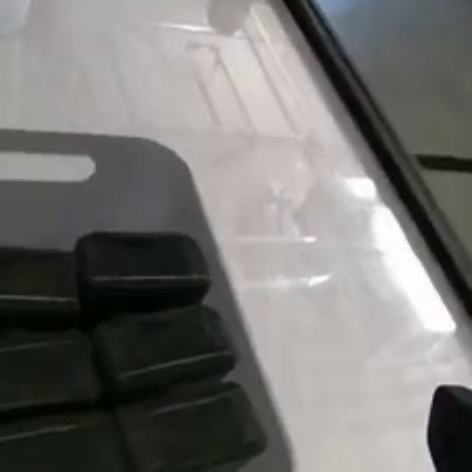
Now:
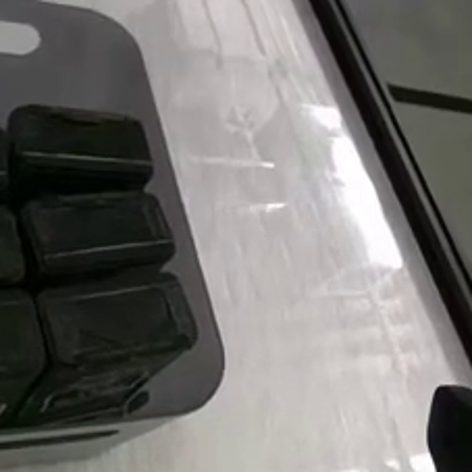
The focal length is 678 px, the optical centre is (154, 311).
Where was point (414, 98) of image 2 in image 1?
[447, 165]
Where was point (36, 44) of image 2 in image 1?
[92, 171]
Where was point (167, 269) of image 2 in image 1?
[230, 378]
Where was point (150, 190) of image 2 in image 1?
[208, 302]
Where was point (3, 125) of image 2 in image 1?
[71, 254]
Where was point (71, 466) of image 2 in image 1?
out of view
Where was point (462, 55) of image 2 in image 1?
out of view
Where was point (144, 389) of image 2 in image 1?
out of view
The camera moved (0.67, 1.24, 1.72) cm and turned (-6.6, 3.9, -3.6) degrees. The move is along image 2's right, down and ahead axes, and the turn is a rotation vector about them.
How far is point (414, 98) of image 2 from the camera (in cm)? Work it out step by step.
Same point in image 1: (447, 165)
Lens distortion: small
Corrected for the turn = (447, 165) rotated by (6.6, -3.9, 3.6) degrees = (413, 104)
Shift in y = 104 - 98 = 6 px, too small to triangulate
Depth by eye ≈ 201.5 cm
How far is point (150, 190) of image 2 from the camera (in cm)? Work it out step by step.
Same point in image 1: (208, 302)
Lens distortion: small
Corrected for the turn = (208, 302) rotated by (6.6, -3.9, 3.6) degrees = (165, 226)
Shift in y = 226 - 190 = 36 px
Pixels from centre = 226 - 311 = -85 px
Depth = (focal length * move down - pixels from centre * move ahead) / shift = (678 * 1.24 - (-85) * 1.72) / 36 = (840.72 - (-146.2)) / 36 = 986.92 / 36 = 27.4 cm
